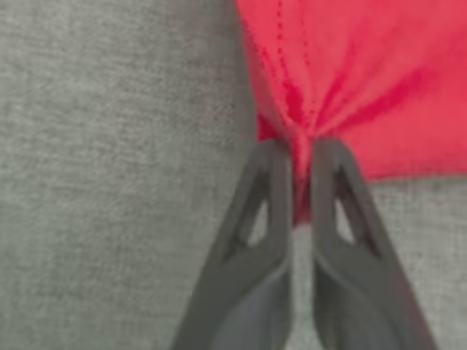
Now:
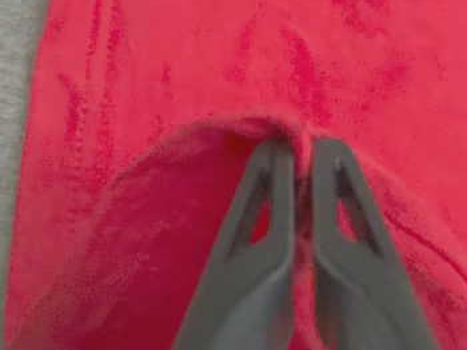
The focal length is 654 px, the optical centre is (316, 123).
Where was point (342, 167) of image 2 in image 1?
on the gripper
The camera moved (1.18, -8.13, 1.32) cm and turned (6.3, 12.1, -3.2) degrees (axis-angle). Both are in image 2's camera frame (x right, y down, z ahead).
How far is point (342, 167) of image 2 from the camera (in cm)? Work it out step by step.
Same point in image 1: it moves with the camera, so can't triangulate
Estimated depth ≈ 9.6 cm
